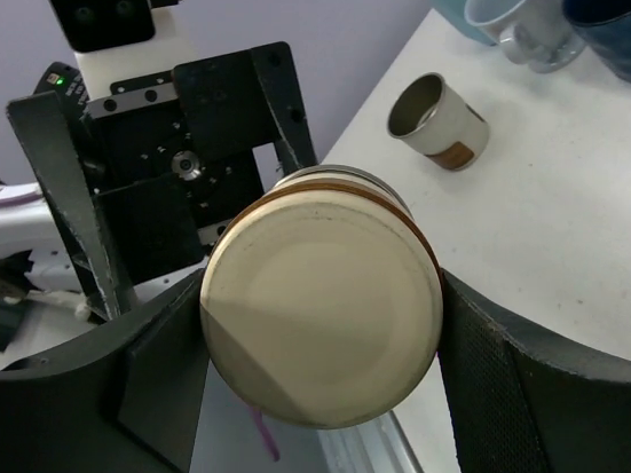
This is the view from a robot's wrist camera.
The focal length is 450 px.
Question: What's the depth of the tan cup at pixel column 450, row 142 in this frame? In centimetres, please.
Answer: It's about 45.4 centimetres away.

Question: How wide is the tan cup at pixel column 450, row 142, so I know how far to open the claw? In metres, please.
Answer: Looks like 0.066 metres.

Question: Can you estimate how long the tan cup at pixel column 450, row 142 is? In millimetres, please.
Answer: About 106 millimetres, I think.

